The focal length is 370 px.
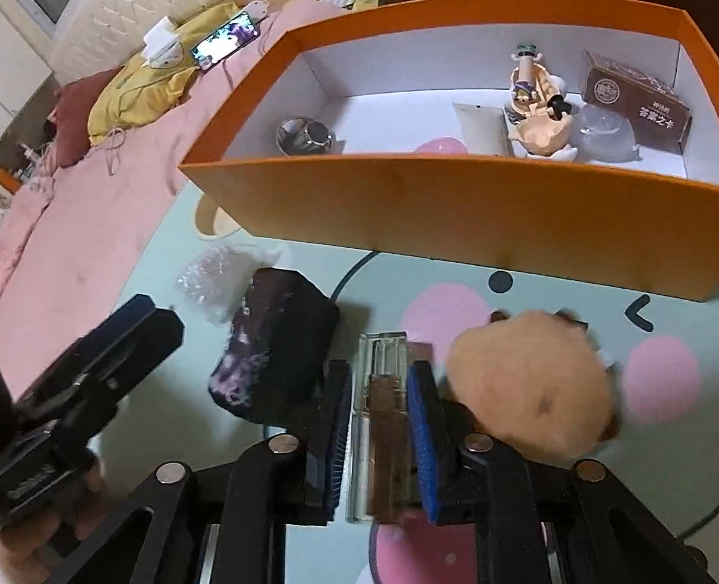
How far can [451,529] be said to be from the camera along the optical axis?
0.109 metres

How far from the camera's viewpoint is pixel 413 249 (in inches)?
6.29

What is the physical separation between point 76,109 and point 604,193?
56.95 inches

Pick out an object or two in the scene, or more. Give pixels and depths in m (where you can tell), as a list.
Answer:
- tan plush ball [535,386]: 0.093 m
- clear rectangular bottle [382,417]
- brown card box [637,106]: 0.120 m
- figurine [535,109]: 0.153 m
- dark block [281,351]: 0.131 m
- orange box [499,218]: 0.114 m

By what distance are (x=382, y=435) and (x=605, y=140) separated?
0.163 metres

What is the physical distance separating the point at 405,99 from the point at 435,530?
232 millimetres

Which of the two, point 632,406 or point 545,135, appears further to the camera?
point 545,135

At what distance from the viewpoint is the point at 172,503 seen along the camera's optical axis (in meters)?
0.057

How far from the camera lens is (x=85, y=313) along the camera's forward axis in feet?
1.447

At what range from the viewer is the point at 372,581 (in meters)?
0.108

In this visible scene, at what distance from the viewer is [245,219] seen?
0.197 metres

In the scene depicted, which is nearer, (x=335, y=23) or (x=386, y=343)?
(x=386, y=343)

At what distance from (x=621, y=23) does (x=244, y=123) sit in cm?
21.6

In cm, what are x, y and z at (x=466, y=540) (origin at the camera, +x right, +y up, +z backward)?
(3.6, -8.7, -10.5)

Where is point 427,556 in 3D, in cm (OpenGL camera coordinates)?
(2.3, -9.5, -10.7)

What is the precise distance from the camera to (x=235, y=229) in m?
0.230

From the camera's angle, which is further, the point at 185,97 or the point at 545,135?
the point at 185,97

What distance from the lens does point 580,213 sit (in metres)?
0.092
